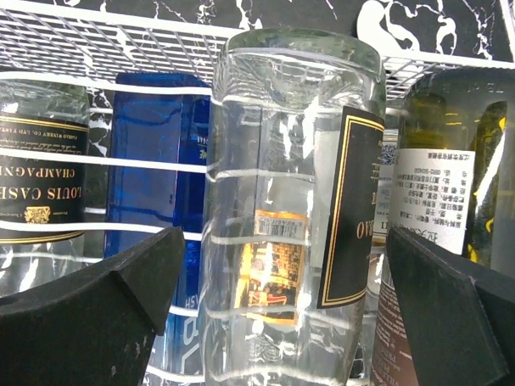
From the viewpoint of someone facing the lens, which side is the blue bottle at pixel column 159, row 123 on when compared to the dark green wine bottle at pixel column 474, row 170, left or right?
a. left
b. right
b
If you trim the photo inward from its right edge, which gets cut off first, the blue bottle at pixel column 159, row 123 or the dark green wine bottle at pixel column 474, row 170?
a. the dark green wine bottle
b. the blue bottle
a
